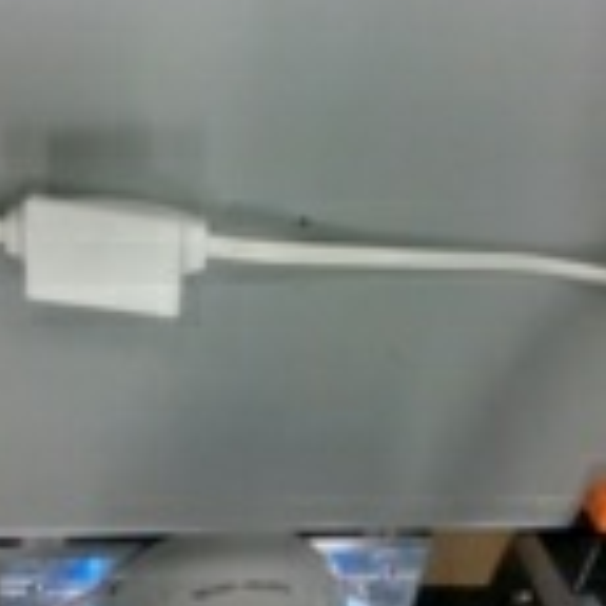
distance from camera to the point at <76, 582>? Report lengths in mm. 443
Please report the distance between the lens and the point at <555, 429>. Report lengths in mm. 324
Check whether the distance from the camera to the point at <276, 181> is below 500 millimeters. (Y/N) Y.
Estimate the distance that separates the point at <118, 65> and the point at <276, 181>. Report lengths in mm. 58
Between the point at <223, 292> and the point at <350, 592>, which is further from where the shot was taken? point at <350, 592>
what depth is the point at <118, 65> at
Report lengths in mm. 242
